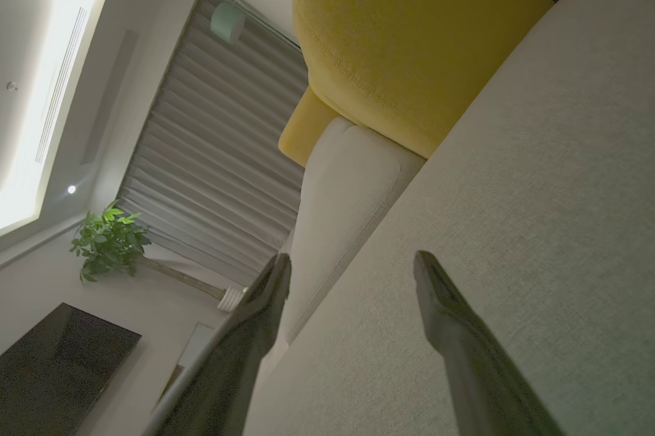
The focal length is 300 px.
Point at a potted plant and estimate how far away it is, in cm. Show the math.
Location: (110, 237)
Edges: (76, 255), (149, 228)
Apparent size = √((149 - 76)² + (255 - 228)²) = 78 px
True size ≈ 77.0 cm
Distance from the camera = focal length · true size / apparent size = 300 · 77.0 / 78 = 296.2 cm
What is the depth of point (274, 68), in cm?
339.7
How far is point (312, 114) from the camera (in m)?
2.738
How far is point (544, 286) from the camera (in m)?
0.181
